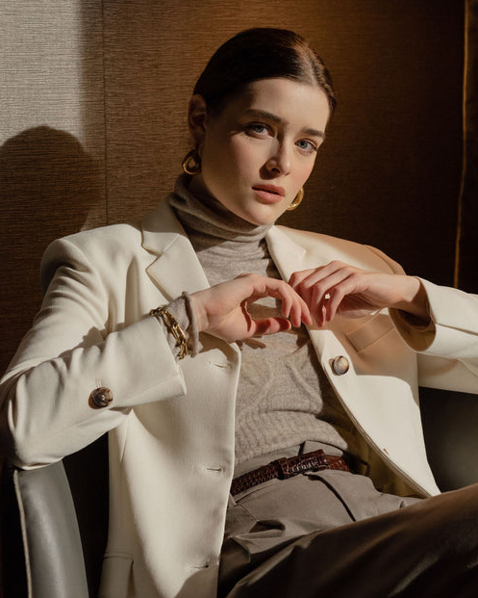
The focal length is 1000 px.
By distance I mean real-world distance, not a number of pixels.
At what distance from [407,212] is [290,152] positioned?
0.79m

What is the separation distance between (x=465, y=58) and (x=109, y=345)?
1.33 meters

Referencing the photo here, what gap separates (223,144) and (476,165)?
2.92ft

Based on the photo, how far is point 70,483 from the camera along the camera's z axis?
1429mm

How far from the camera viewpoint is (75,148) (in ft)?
6.32

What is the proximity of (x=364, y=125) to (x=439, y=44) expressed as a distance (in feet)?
0.90

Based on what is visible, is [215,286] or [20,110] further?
[20,110]

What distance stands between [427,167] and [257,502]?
112 cm

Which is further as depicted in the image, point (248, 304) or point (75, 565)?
point (248, 304)

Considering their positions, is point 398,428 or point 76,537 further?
point 398,428

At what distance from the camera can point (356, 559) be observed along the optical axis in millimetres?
1229

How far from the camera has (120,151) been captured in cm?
198

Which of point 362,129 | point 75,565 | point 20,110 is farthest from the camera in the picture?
point 362,129

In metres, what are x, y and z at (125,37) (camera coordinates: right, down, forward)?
(-0.22, -0.51, 1.95)

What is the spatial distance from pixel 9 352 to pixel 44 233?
0.24 metres

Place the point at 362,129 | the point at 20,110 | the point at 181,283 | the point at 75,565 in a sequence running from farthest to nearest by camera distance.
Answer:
the point at 362,129 > the point at 20,110 > the point at 181,283 > the point at 75,565

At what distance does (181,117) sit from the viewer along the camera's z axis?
79.8 inches

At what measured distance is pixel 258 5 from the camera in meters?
2.09

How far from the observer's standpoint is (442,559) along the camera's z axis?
3.86ft

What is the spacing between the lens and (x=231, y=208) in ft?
5.23

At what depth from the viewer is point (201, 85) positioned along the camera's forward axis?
165 centimetres

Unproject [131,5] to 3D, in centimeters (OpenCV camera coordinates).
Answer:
(-21, -57, 195)

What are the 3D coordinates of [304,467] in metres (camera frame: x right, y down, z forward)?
(0.10, 0.26, 1.52)
